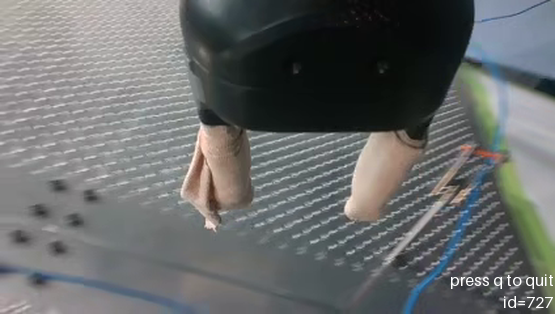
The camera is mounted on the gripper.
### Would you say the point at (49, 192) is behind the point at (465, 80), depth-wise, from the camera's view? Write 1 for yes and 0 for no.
0

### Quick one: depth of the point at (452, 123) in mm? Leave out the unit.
685

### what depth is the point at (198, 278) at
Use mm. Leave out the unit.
346

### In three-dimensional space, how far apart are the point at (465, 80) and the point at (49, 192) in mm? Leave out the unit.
792

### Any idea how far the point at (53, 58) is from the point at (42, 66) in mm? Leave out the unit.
21

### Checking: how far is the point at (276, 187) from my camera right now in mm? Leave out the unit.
450

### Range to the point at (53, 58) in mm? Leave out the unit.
490

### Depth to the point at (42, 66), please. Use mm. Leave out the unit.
474

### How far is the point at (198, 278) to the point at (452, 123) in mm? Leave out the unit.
527

